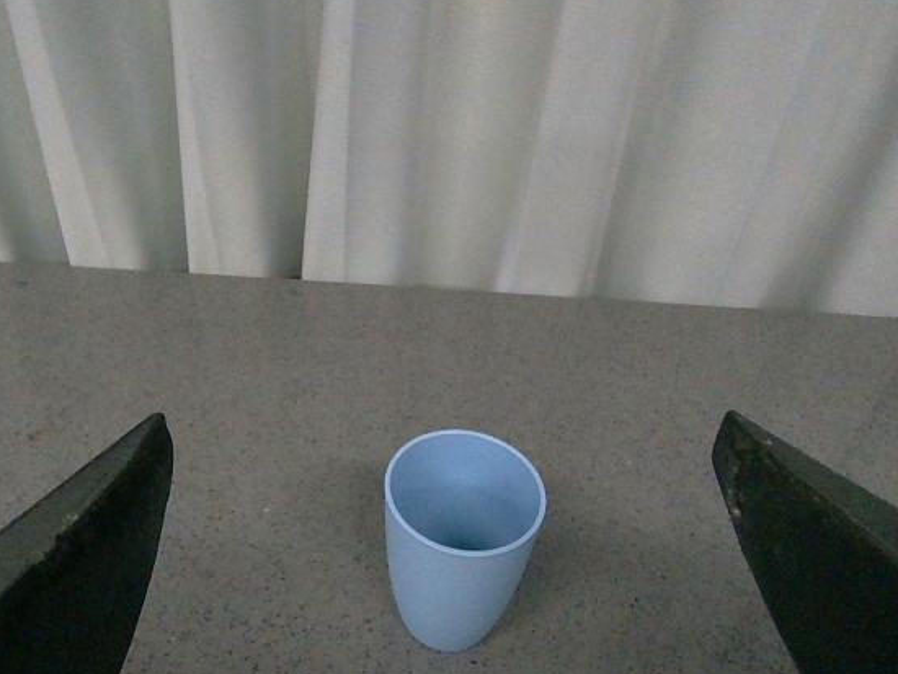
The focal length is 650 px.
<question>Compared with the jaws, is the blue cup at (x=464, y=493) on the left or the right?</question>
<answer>Hmm, right.</answer>
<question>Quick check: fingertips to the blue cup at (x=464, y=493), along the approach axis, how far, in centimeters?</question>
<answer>Around 19.0cm to go.</answer>
